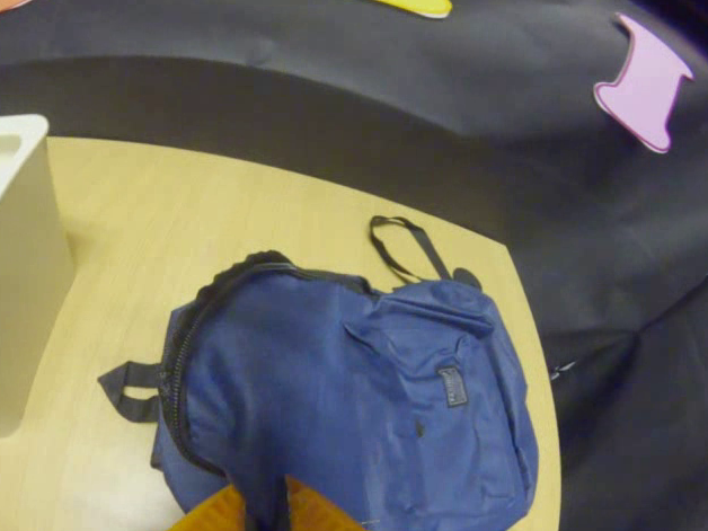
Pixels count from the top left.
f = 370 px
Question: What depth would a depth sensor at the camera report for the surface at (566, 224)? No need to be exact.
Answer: 60 cm

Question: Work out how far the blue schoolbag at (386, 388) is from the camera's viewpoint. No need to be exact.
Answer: 31 cm

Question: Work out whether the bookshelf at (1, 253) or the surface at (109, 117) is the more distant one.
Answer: the surface at (109, 117)

